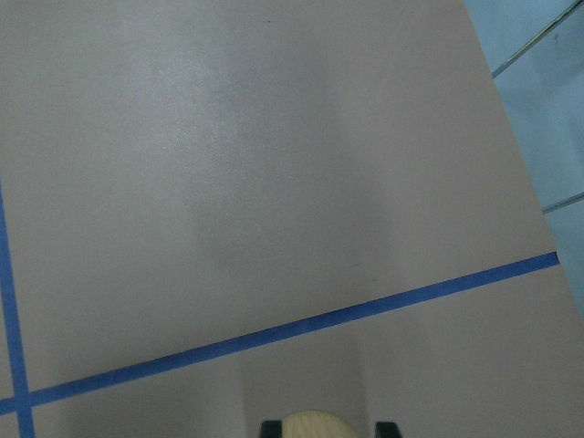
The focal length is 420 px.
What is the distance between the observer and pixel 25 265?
30.9 centimetres

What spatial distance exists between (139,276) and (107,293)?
26 millimetres

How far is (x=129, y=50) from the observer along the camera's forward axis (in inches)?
13.45

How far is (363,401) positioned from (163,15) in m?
0.340

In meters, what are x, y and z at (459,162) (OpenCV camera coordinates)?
(0.131, -0.043, 0.333)

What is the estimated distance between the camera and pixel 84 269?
0.310 metres

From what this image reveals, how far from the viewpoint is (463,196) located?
328 millimetres

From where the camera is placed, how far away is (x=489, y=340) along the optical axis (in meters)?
0.310

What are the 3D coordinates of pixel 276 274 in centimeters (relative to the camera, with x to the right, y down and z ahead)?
(-1.3, 4.2, 31.4)

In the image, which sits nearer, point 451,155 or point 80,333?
point 80,333

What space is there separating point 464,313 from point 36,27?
407 mm

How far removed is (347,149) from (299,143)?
0.123 feet

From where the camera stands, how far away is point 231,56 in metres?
0.343

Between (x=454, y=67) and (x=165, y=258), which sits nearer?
(x=165, y=258)

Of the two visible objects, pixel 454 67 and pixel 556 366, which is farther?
pixel 454 67

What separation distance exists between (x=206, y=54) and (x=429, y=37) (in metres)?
0.185

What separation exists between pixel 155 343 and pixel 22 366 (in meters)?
0.094

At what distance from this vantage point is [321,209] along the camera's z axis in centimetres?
32.3

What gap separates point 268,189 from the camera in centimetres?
32.5

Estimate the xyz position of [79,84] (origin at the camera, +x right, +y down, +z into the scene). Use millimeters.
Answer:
(-170, -106, 335)

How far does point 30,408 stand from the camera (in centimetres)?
29.2
